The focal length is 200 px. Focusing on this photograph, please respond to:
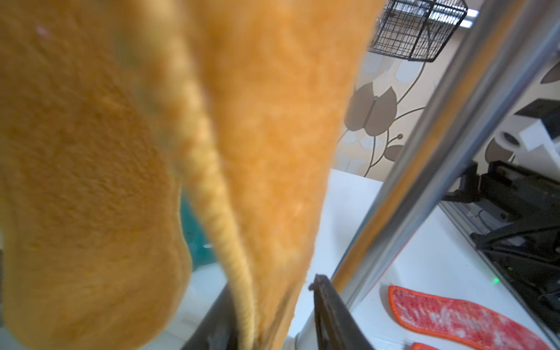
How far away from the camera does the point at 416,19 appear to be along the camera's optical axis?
40.6cm

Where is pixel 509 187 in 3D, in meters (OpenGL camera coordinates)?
(0.285, -0.015, -0.241)

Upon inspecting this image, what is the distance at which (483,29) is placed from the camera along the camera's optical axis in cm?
6.4

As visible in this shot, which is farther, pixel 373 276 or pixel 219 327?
pixel 373 276

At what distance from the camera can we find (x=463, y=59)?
68 millimetres

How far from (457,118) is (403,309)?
12.59 inches

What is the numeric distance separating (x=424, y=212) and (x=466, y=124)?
0.125 feet

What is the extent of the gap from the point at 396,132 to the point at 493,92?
0.62 metres

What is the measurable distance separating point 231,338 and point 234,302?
0.01 m

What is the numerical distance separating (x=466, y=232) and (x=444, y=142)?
0.60 m

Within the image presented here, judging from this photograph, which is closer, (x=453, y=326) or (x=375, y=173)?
(x=453, y=326)

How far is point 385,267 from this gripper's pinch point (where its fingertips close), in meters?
0.06

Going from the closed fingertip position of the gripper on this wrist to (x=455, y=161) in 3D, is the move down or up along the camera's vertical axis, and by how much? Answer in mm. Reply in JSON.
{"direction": "up", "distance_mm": 55}

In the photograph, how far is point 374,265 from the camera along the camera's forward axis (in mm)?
108

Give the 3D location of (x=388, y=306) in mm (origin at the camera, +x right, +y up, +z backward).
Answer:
(162, -186, -291)

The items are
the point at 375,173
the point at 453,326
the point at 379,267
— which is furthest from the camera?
the point at 375,173

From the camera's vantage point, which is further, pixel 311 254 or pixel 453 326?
pixel 453 326

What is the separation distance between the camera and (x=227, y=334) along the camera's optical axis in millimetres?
64

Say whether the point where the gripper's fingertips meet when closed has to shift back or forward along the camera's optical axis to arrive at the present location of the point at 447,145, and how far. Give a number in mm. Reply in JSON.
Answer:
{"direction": "back", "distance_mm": 20}

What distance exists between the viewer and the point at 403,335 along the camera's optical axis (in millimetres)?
263

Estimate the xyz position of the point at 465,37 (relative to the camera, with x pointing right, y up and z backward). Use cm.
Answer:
(6.6, 4.5, -6.9)

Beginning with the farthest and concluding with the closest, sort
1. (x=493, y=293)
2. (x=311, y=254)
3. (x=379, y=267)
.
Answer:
(x=493, y=293)
(x=379, y=267)
(x=311, y=254)

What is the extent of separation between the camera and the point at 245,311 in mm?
66

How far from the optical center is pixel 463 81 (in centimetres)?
6.9

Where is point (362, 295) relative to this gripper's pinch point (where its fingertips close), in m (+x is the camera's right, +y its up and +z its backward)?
(0.052, -0.021, -0.027)

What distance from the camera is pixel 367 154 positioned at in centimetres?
65.5

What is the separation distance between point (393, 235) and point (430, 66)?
620mm
